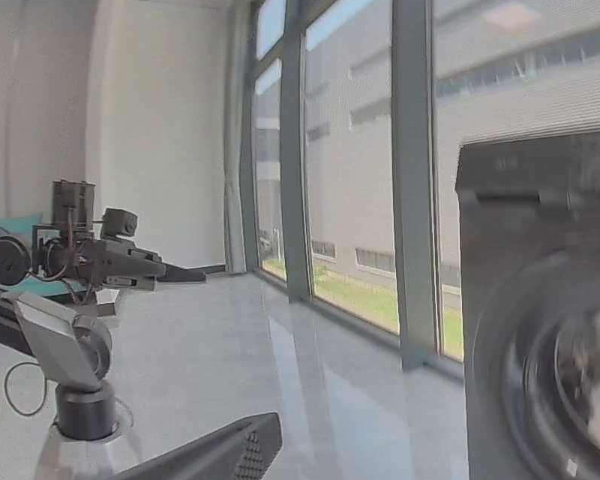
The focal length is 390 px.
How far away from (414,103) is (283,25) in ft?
6.096

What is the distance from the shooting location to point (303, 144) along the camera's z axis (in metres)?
2.846

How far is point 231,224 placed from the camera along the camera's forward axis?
13.611ft

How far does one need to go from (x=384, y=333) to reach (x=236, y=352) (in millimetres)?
774

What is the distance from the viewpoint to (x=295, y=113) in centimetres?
284.5

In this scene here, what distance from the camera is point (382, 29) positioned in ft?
6.010

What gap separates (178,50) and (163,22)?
1.181ft

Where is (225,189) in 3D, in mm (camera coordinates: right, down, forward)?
(-772, -505, 4176)

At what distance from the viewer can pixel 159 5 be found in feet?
13.285

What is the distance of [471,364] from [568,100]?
831mm

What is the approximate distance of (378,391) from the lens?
1.472m

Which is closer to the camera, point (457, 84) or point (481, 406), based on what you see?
point (481, 406)

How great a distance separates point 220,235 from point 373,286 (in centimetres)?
266.6

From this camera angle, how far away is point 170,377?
73.08 inches

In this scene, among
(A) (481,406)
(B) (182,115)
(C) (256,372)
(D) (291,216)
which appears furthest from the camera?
(B) (182,115)

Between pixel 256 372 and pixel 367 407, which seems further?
pixel 256 372

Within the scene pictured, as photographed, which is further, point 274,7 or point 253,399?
point 274,7

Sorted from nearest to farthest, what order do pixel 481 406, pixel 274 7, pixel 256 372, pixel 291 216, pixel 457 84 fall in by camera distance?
pixel 481 406, pixel 457 84, pixel 256 372, pixel 291 216, pixel 274 7

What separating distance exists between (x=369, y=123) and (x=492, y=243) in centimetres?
155.1

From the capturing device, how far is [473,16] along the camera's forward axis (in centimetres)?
124.1

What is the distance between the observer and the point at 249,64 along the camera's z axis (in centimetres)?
407.3

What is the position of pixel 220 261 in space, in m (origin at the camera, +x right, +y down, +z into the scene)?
(-0.864, 0.229, 4.432)

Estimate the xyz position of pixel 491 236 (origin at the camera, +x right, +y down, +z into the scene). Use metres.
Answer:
(0.286, -0.003, 0.545)
